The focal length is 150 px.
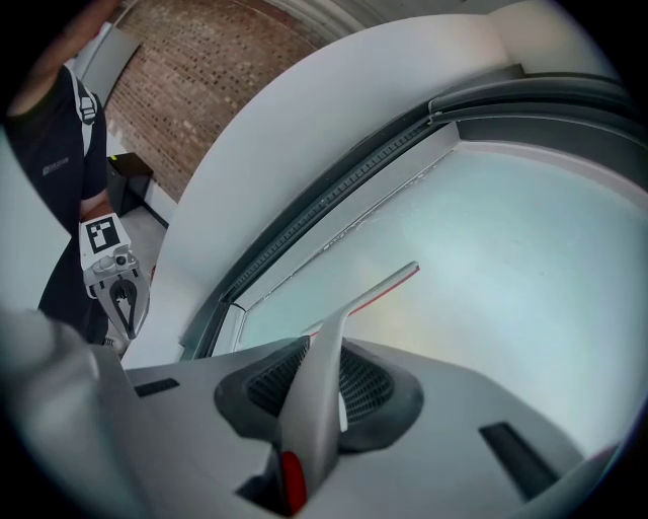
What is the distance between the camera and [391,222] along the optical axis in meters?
0.246

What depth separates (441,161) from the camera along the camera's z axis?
239 mm

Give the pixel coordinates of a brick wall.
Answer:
(213, 72)

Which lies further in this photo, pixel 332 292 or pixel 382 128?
pixel 382 128

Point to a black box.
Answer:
[131,182]

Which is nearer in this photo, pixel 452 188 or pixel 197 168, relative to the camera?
pixel 452 188

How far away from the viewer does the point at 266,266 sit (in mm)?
371

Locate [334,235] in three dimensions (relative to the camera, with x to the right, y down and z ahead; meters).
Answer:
(0.027, -0.054, 0.334)

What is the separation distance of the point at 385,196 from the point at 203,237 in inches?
20.28

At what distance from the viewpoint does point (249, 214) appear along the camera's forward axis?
382mm

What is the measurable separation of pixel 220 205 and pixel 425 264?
47.0 centimetres

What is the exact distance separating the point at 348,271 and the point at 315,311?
8.5 cm

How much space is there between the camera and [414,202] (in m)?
0.234

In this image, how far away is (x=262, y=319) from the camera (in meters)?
0.343

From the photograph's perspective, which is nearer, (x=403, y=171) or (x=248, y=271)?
(x=403, y=171)

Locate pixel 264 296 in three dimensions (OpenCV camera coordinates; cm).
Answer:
(-16.5, 10.4, 41.5)

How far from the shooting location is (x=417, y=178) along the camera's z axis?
264 mm

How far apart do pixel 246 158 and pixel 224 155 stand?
0.196ft

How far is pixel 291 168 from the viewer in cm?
33.2
